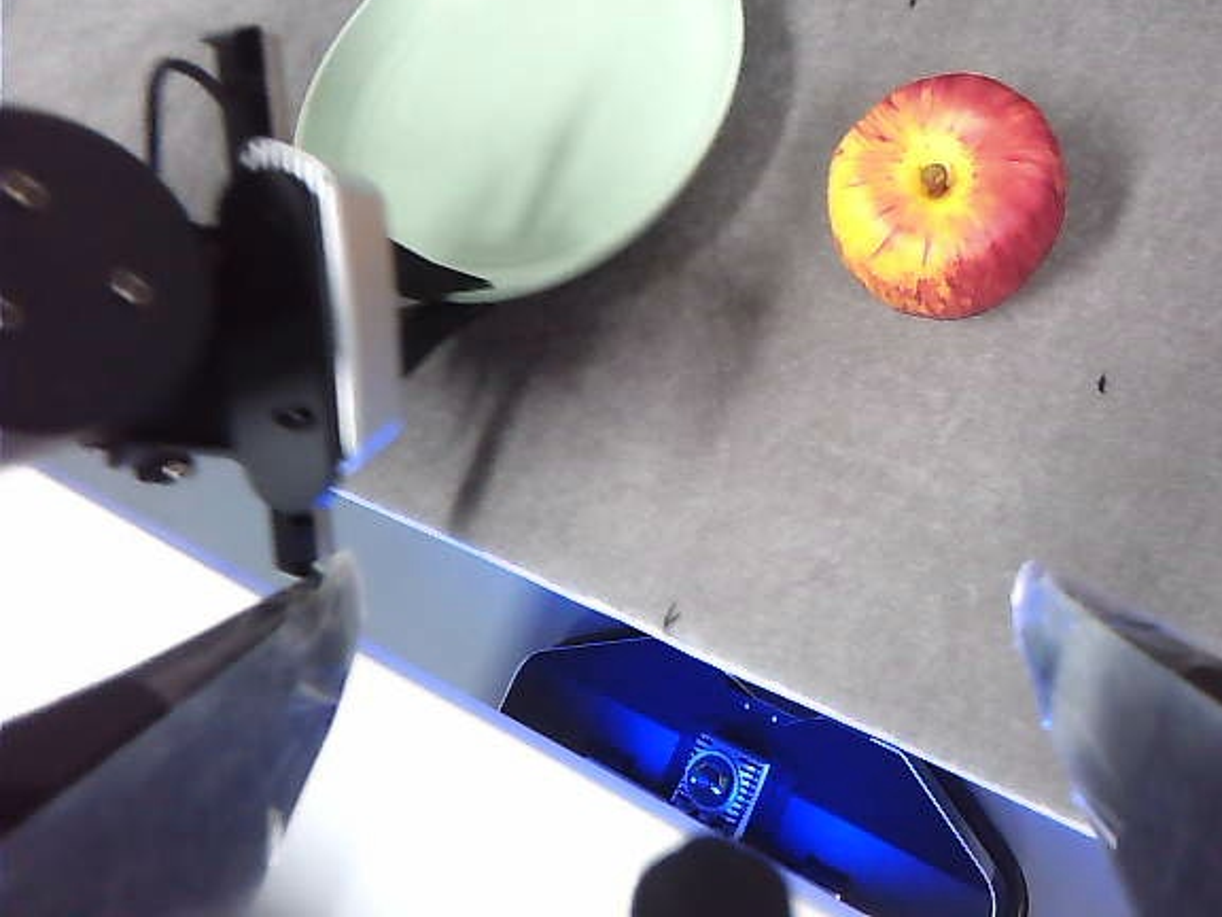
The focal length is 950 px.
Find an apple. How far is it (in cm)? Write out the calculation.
Location: (949, 198)
Endpoints: (866, 113), (1030, 277)
Span in the image = √((1030 − 866)² + (277 − 113)²) = 232 px
Real span ≈ 6.8 cm
Distance = focal length × real span / span in the image = 950 × 6.8 / 232 = 27.8 cm
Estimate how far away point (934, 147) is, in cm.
27.9
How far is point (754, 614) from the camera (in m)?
0.323
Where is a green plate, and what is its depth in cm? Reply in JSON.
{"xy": [531, 81], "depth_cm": 42.0}
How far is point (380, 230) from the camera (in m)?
0.232
